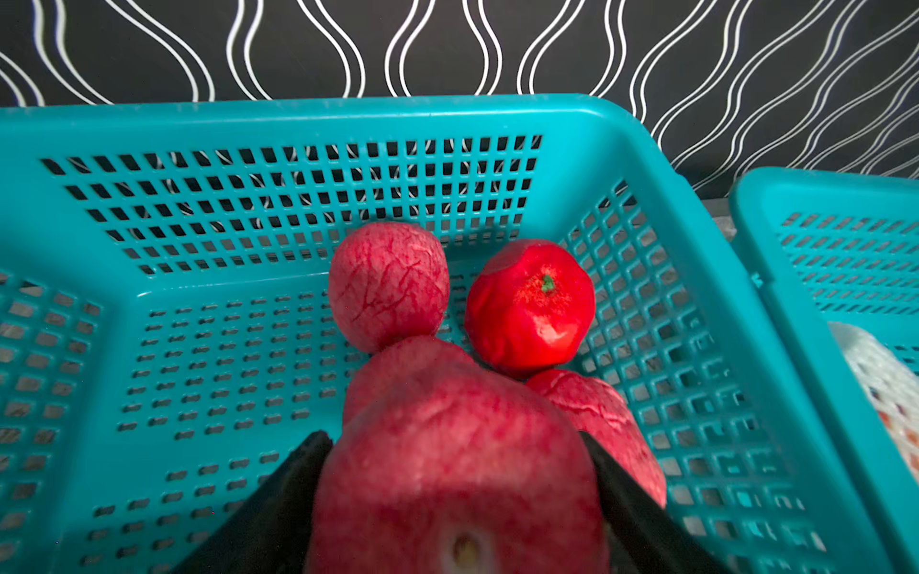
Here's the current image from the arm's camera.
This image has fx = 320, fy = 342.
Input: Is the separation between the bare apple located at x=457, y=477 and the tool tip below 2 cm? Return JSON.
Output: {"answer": false}
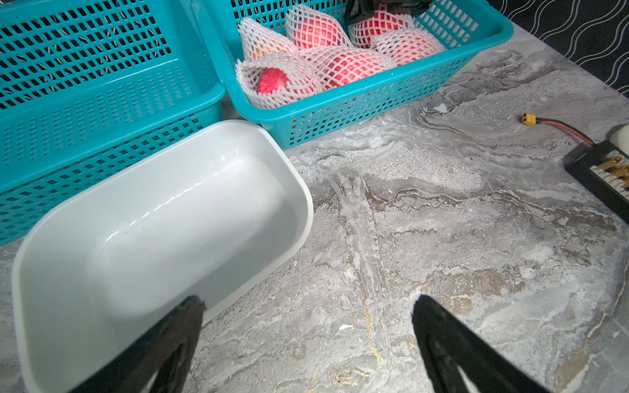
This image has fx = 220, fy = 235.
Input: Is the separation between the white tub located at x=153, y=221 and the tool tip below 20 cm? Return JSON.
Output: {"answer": false}
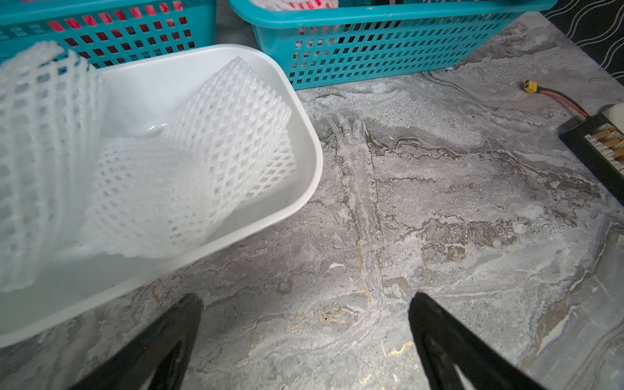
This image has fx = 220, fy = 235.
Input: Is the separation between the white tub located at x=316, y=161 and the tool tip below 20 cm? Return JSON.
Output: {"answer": true}
